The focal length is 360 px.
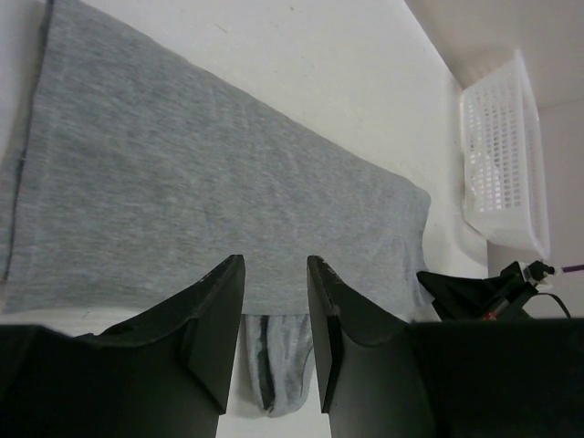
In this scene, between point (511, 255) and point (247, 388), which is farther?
point (511, 255)

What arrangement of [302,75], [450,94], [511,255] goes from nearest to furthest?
1. [302,75]
2. [450,94]
3. [511,255]

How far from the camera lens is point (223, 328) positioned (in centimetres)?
11.0

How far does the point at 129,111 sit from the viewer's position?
0.670 ft

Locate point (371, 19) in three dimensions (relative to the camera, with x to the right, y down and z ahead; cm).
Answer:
(11.0, -25.9, 44.7)

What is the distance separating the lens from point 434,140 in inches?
22.42

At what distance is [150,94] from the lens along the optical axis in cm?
21.4

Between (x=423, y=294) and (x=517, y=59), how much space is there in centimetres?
46.7

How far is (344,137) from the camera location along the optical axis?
372 mm

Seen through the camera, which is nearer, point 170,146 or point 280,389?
point 170,146

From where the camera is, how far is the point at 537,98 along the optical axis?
2.495 feet

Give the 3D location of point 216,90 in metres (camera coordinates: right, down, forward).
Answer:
(-0.049, -0.095, 0.252)

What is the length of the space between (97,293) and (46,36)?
0.13 metres

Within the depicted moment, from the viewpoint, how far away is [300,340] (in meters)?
0.29

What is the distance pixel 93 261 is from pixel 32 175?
0.05 meters

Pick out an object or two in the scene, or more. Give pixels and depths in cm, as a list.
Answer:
- straps (278,357): 26.6 cm

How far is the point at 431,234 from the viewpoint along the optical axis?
0.52 m

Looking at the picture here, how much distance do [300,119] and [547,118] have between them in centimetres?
75.3
